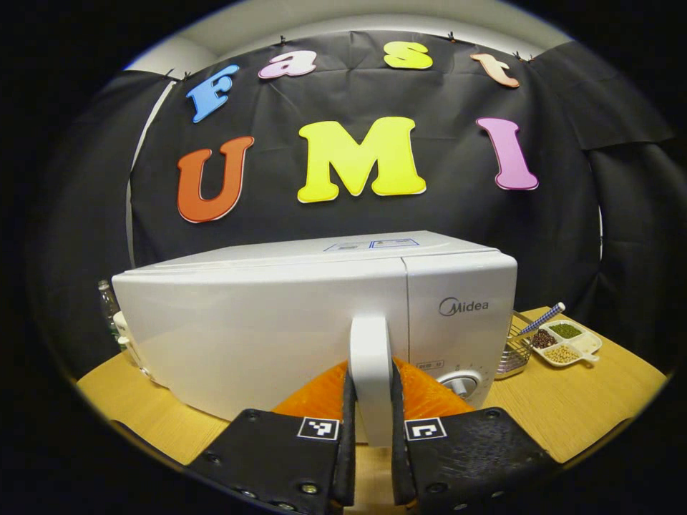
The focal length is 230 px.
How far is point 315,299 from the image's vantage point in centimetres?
12.6

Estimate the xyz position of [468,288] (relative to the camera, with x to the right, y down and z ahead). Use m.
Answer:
(0.070, 0.020, 0.114)

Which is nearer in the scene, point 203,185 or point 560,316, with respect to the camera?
point 560,316

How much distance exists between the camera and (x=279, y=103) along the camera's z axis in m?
0.559

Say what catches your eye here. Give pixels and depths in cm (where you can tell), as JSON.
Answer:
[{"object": "handle", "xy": [370, 357], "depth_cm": 10.4}, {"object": "white microwave oven", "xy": [258, 329], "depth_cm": 13.5}, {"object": "bottle", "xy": [106, 304]}]

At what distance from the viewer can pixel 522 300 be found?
1.682 ft

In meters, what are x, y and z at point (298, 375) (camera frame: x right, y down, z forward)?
(-0.035, 0.093, 0.139)

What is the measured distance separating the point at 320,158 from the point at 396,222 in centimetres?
29.0

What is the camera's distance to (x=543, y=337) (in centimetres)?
26.6

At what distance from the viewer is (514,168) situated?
0.489m

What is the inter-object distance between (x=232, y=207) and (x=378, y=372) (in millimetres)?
640

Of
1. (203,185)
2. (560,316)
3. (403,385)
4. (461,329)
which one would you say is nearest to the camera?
(403,385)

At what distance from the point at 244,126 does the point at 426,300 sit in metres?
0.775

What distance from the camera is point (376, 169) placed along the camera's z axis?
0.568m

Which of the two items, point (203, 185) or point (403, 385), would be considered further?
point (203, 185)

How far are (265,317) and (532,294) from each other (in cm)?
71.8

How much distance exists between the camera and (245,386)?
15.1 centimetres

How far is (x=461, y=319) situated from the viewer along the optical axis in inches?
4.66
